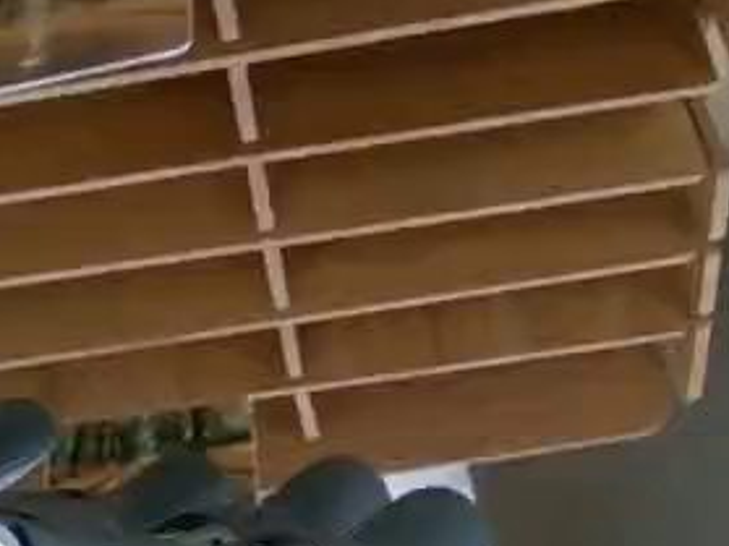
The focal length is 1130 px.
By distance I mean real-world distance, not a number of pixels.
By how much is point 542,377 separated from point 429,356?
4.0cm

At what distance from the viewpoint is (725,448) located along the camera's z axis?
0.399m

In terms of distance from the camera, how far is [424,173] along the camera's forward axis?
26.7cm

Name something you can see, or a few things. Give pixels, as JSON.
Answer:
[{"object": "card", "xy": [45, 27]}, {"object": "wooden rack", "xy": [463, 215]}]

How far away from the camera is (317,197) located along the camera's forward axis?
26.5 centimetres

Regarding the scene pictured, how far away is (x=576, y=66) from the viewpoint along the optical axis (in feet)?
0.830

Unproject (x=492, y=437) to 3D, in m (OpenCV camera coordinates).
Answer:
(0.033, 0.044, 0.320)

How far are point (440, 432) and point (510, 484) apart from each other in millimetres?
82

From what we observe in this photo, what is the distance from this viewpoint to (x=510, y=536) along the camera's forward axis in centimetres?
38.1

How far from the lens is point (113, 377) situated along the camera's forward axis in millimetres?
298

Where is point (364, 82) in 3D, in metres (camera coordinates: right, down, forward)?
(-0.001, -0.043, 0.252)

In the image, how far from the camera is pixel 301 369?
29.6 cm

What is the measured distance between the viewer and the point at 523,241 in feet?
0.939
